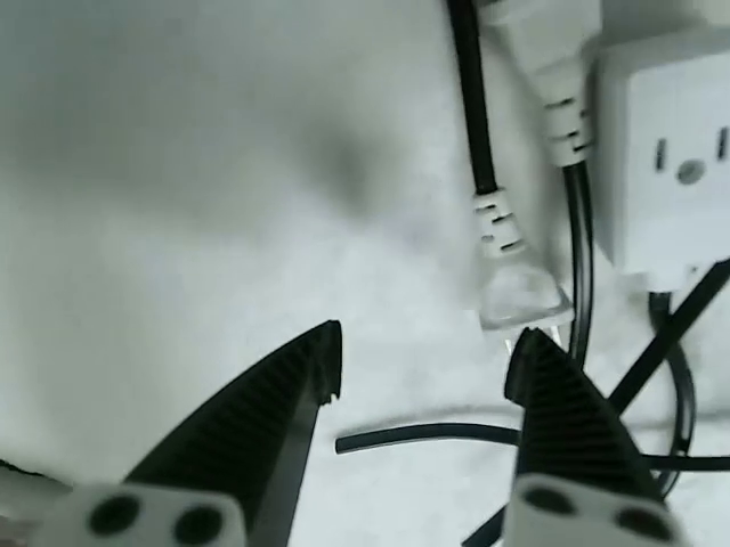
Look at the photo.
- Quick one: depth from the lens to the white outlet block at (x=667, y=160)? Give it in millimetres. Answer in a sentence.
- From where the picture was taken, the white outlet block at (x=667, y=160) is about 105 millimetres away.
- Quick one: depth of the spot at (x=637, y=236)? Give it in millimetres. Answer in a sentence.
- From where the picture was taken, the spot at (x=637, y=236) is about 114 millimetres away.
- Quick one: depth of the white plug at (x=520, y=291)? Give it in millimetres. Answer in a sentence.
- From where the picture was taken, the white plug at (x=520, y=291) is about 131 millimetres away.
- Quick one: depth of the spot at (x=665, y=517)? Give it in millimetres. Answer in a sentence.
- From where the picture was taken, the spot at (x=665, y=517) is about 73 millimetres away.
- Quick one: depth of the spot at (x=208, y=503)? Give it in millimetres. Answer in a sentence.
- From where the picture was taken, the spot at (x=208, y=503) is about 74 millimetres away.
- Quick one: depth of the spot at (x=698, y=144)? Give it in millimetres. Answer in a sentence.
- From where the picture was taken, the spot at (x=698, y=144) is about 103 millimetres away.
